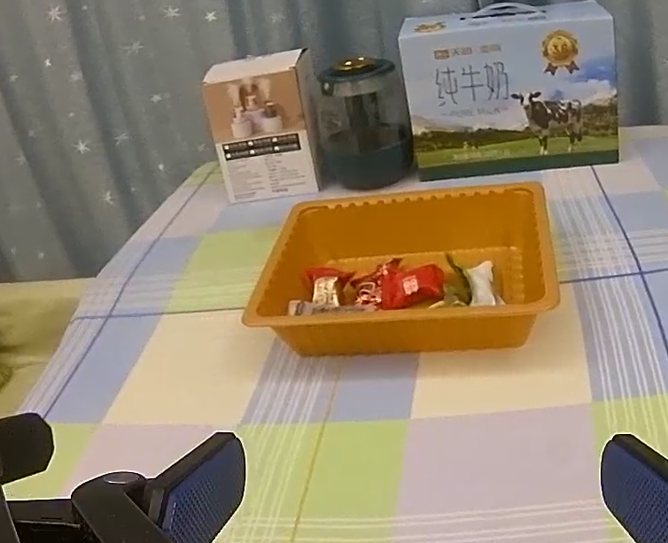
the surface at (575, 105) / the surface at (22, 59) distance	101.1 centimetres
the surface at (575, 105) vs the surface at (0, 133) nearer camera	The surface at (575, 105)
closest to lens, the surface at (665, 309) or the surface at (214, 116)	The surface at (665, 309)
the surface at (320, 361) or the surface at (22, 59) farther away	The surface at (22, 59)
